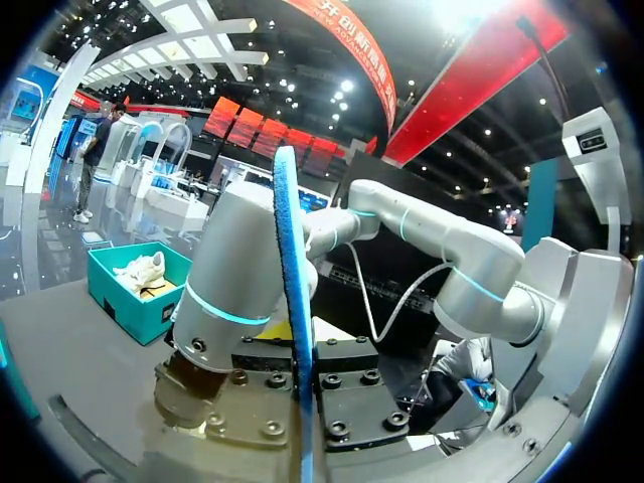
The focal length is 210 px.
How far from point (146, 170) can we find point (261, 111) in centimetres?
432.6

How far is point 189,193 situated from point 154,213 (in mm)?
1290

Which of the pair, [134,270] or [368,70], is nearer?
[134,270]

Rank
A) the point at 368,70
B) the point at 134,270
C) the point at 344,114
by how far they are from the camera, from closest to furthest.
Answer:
the point at 134,270, the point at 368,70, the point at 344,114

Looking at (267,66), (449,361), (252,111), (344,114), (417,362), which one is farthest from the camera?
(252,111)

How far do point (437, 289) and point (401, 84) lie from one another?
4614 millimetres

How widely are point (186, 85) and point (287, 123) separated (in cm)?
444.9

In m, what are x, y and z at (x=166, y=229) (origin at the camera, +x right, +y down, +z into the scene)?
(-2.902, -0.199, 3.505)

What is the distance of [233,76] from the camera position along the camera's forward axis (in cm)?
495.5

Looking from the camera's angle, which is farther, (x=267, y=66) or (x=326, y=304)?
(x=267, y=66)

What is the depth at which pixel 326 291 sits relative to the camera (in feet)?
7.554

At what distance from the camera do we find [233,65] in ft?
13.141

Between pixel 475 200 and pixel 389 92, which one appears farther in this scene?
pixel 475 200

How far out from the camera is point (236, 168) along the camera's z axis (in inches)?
243.07

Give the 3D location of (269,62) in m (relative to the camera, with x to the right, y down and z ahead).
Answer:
(-1.210, -4.884, 4.271)

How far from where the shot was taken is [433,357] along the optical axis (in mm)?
1269

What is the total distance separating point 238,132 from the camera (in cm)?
621.2

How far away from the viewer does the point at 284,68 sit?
14.504 ft

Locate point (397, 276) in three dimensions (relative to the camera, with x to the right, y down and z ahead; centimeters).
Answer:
(100.3, 42.9, 236.0)

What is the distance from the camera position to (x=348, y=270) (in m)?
2.423

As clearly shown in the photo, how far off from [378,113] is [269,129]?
355.6 cm

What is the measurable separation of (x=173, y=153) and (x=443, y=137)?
25.184 ft

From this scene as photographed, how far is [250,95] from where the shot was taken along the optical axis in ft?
19.526
